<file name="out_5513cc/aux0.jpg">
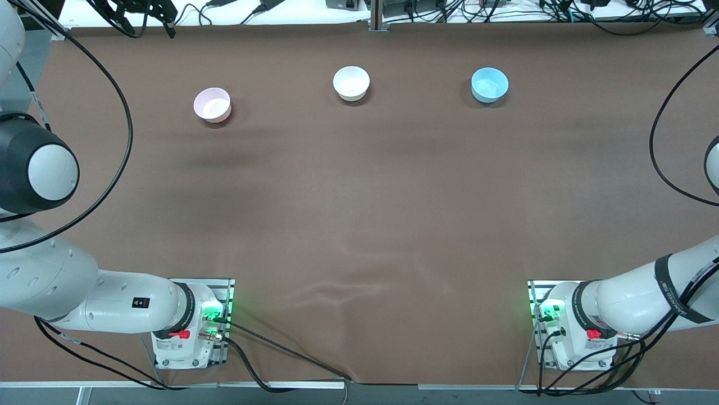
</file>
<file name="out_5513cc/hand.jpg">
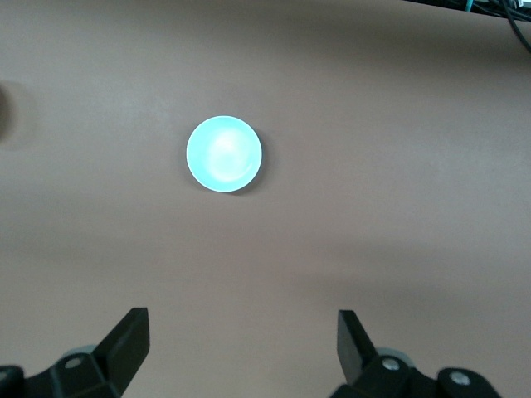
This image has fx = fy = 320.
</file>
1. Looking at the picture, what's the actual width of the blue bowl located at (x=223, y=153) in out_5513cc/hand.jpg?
Maybe 124 millimeters.
